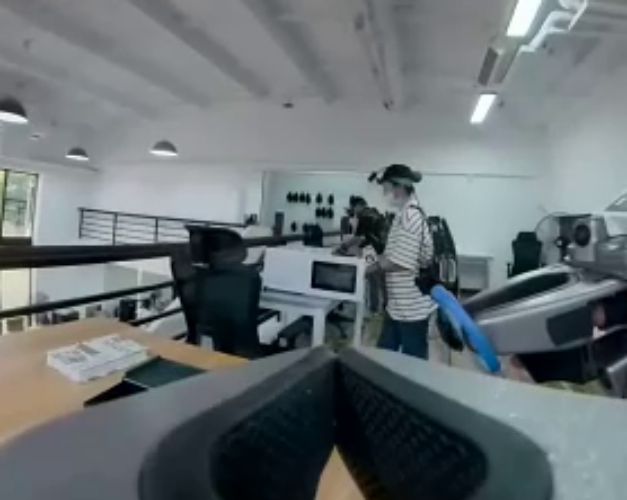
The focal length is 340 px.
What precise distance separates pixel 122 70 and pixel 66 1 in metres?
1.859

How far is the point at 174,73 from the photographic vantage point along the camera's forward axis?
520.8cm

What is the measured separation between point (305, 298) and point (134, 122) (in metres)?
6.634

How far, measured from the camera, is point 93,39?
3.861 m

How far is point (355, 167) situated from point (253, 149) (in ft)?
6.467

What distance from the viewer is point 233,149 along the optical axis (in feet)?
20.635

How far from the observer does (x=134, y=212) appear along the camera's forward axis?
6.707 metres

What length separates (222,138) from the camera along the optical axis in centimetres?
629.8

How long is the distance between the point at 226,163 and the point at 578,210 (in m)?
6.062

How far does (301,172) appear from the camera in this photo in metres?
6.216

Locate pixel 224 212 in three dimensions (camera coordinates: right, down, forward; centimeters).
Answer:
(-169.0, -67.8, 632.4)

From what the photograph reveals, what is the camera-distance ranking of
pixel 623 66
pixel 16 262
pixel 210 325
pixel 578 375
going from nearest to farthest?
pixel 578 375, pixel 16 262, pixel 210 325, pixel 623 66

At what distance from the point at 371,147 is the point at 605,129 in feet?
12.310

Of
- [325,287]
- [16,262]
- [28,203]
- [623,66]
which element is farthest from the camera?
[28,203]

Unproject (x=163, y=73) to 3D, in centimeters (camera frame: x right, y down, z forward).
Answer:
(-268.0, -301.7, 516.5)

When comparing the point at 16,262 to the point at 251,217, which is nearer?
the point at 16,262

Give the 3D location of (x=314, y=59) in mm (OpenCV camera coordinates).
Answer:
(4, -2879, 4631)

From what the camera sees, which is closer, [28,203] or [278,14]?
[278,14]

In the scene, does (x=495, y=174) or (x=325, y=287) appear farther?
(x=495, y=174)

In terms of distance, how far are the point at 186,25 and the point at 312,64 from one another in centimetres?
194.9

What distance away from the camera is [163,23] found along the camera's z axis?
3.496 m

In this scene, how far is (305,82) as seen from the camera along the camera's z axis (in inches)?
211.04

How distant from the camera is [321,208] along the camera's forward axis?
6.260m
